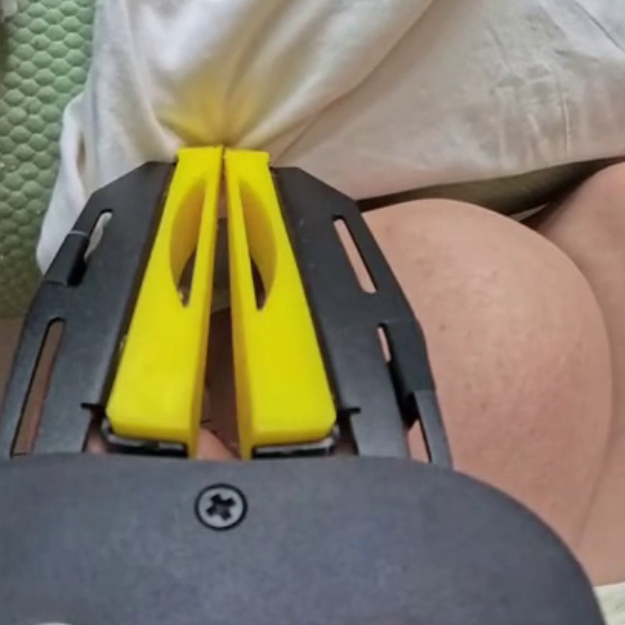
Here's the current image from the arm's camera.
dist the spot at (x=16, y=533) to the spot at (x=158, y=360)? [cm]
3.7 cm
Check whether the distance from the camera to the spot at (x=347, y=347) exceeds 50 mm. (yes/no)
yes
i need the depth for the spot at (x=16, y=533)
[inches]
1.9 in
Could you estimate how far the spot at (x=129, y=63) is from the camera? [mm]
102 mm
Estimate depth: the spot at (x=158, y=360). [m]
0.073 m
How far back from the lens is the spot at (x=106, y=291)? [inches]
3.0 in
